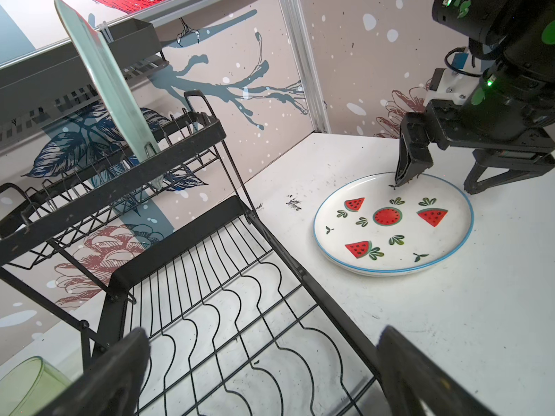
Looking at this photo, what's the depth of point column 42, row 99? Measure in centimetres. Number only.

31.1

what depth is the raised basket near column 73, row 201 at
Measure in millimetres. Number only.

191

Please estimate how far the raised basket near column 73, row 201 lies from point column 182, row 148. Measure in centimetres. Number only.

10.2

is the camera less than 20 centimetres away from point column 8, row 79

Nope.

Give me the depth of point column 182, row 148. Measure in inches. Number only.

8.6

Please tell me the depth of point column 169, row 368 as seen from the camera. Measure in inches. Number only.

11.7

